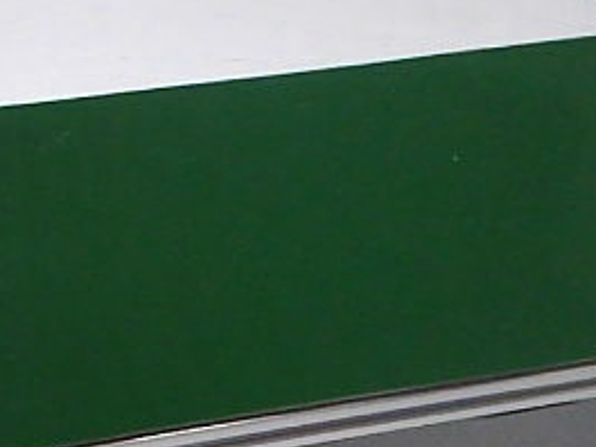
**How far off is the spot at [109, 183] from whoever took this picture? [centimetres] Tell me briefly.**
About 38.7 centimetres.

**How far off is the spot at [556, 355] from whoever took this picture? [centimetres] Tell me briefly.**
About 36.1 centimetres.

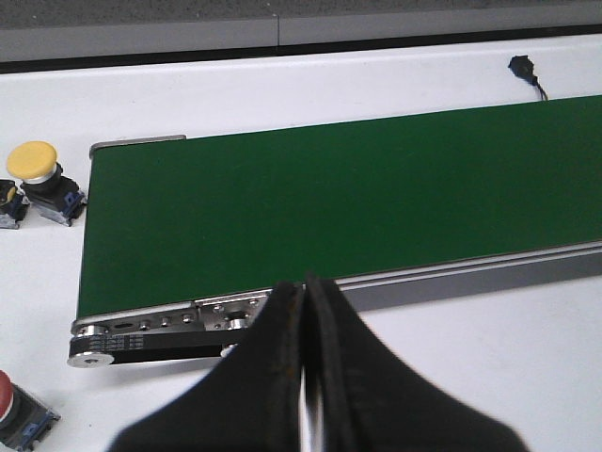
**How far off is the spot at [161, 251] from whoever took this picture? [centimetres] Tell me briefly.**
About 33.6 centimetres.

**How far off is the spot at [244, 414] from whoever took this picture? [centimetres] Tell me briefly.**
About 6.3 centimetres.

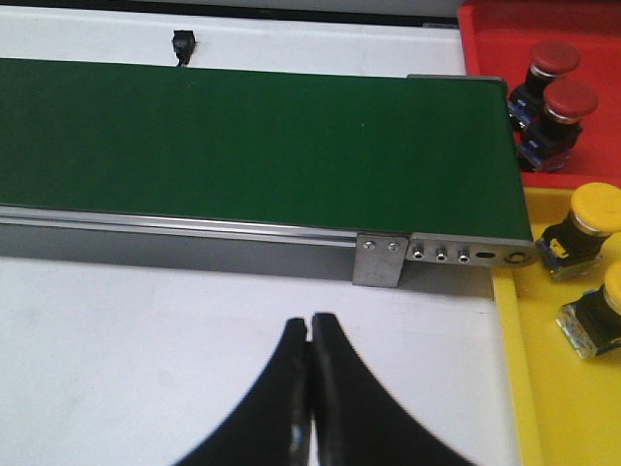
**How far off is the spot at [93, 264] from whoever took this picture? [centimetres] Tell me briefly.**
About 37.8 centimetres.

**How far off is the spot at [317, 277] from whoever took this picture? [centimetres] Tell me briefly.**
About 36.8 centimetres.

